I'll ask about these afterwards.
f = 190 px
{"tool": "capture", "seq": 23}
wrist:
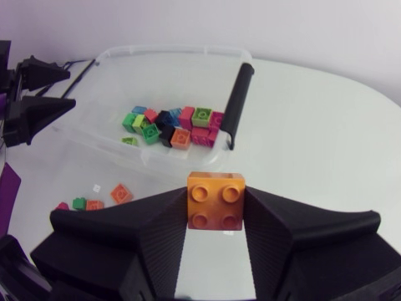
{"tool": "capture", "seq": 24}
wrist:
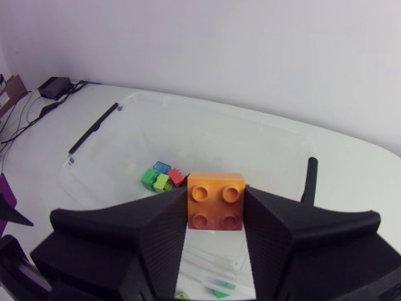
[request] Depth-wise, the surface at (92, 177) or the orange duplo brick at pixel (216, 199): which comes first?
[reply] The orange duplo brick at pixel (216, 199).
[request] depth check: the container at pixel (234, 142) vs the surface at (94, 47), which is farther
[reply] The surface at (94, 47) is more distant.
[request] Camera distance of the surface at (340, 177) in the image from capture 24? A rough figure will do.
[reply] It's roughly 34 cm from the lens.
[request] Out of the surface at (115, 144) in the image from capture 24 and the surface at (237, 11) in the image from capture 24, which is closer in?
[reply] Pretty sure it's the surface at (115, 144) in the image from capture 24.
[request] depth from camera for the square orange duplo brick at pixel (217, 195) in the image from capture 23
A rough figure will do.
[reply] That's 10 cm.
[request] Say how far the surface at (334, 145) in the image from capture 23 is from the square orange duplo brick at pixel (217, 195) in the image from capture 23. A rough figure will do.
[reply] The distance is about 35 cm.
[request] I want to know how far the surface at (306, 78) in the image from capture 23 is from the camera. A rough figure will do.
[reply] 42 cm from the camera.
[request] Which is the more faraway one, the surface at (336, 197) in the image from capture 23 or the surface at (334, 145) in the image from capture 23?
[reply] The surface at (334, 145) in the image from capture 23 is further.
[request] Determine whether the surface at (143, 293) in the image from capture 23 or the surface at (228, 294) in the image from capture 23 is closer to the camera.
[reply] Looks like the surface at (143, 293) in the image from capture 23.
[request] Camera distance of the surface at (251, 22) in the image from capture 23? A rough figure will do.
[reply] It's roughly 40 cm from the lens.
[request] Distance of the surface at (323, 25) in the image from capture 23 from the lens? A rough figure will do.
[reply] Its depth is about 33 cm.
